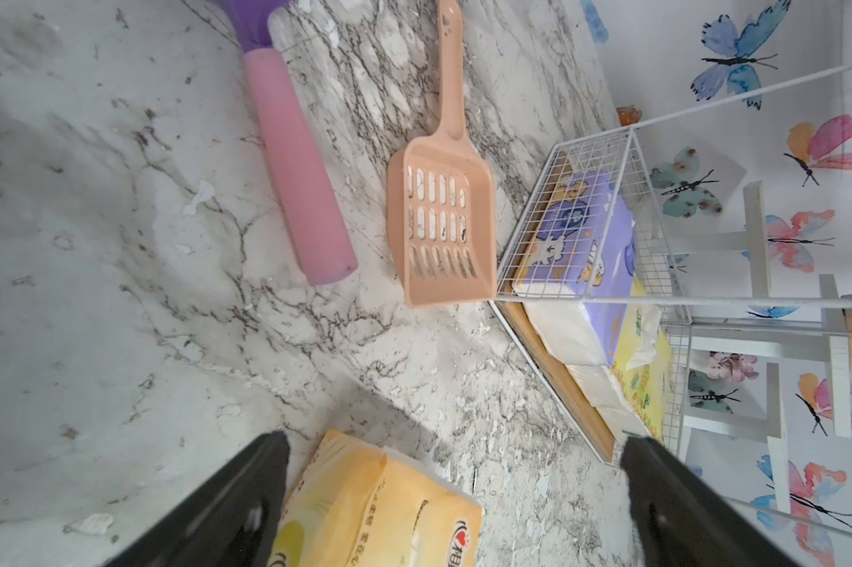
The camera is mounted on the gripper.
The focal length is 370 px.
Looking down the gripper's axis, the fingertips are behind the pale yellow pack at (x=640, y=363) by 8in.
In the left-right direction, the pale yellow pack at (x=640, y=363) is displaced from the claw by 7in to the right.
